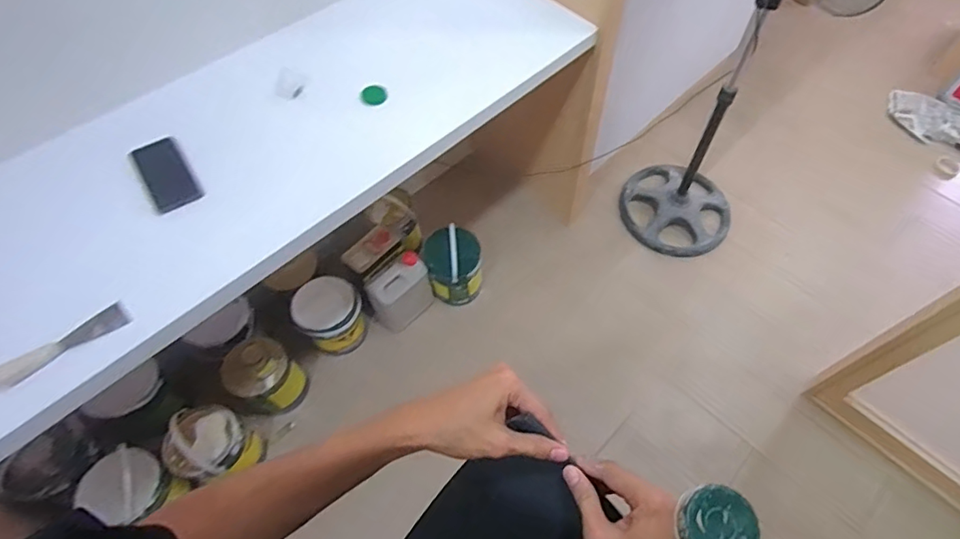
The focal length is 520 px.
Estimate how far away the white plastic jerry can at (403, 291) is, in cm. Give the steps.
Opposite edges: (373, 315), (427, 272)
Real size ≈ 20.9 cm
Size in the image = √((427 - 373)² + (315 - 272)²) = 69 px
Depth = focal length × real size / size in the image = 520 × 20.9 / 69 = 157.5 cm
